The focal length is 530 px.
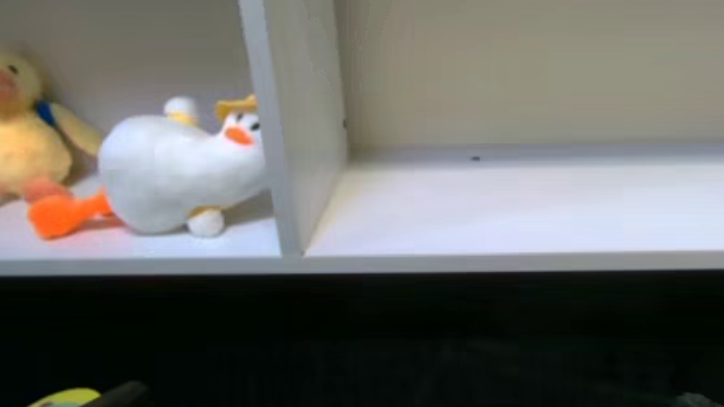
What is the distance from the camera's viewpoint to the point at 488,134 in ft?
1.508

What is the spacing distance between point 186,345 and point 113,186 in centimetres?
12.3

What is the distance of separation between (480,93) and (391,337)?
8.52 inches

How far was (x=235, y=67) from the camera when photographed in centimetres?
44.9

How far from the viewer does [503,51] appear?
1.414 feet

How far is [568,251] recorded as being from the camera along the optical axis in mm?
297

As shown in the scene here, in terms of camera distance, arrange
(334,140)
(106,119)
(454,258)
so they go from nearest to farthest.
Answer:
(454,258) < (334,140) < (106,119)

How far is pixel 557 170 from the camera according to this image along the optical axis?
1.349 ft

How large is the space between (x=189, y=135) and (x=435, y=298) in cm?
20.8

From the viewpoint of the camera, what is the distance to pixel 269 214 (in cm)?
36.7

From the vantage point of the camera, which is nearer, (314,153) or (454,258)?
(454,258)

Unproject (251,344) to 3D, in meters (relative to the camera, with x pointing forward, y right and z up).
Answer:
(0.382, -0.078, -0.100)

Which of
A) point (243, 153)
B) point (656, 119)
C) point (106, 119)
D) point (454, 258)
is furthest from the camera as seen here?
point (106, 119)

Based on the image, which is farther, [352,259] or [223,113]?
[223,113]

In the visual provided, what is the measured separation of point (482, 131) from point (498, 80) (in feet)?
0.146

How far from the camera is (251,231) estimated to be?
34.8cm

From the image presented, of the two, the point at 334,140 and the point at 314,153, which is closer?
the point at 314,153

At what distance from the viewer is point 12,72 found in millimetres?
427

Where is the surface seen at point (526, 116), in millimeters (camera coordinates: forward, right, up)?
(449, 141, 74)

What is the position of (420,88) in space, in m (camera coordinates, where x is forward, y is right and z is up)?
(0.450, 0.050, 0.096)

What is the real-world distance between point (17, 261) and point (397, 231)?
233mm

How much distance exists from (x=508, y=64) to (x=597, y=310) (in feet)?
0.684

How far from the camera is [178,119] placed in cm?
35.5
